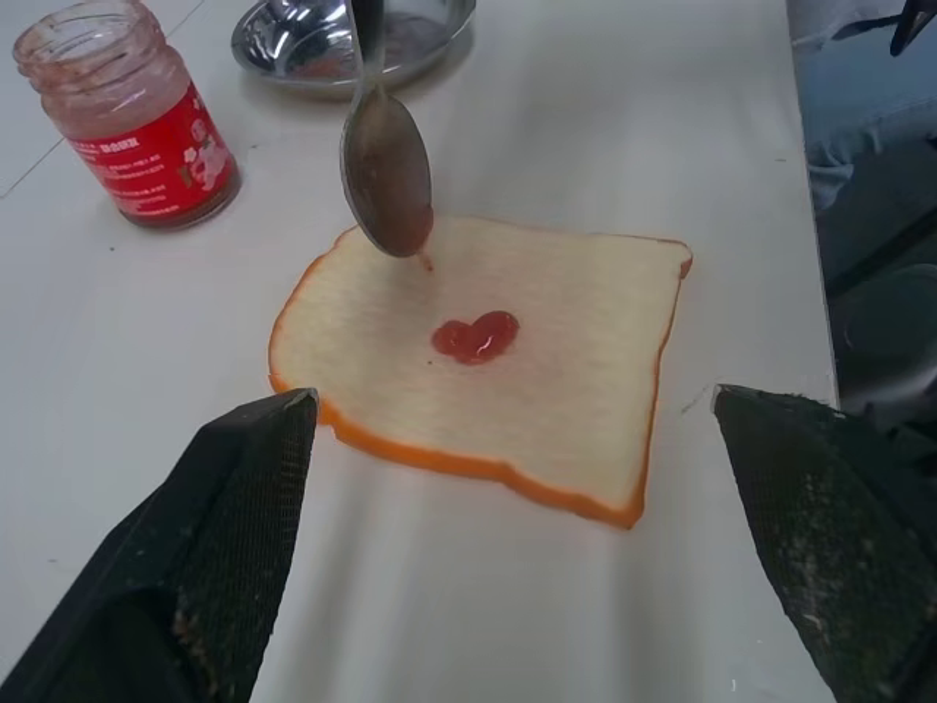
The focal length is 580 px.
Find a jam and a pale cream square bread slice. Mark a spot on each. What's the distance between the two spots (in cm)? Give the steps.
Jam: at (476, 343), depth: about 19.4 cm
Pale cream square bread slice: at (551, 421), depth: about 17.4 cm
Offset in the image plane: about 3.3 cm
Depth offset = 19.4 - 17.4 = 2.0 cm
Total distance = sqrt(offset in the image plane^2 + depth offset^2) = sqrt(3.3^2 + 2.0^2) = 3.9 cm
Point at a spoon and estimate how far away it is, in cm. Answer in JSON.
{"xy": [388, 226], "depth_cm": 16.3}
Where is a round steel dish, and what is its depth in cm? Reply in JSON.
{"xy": [290, 43], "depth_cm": 34.6}
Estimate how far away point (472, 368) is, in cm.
18.9
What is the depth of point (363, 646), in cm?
15.2
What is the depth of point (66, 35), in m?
0.21
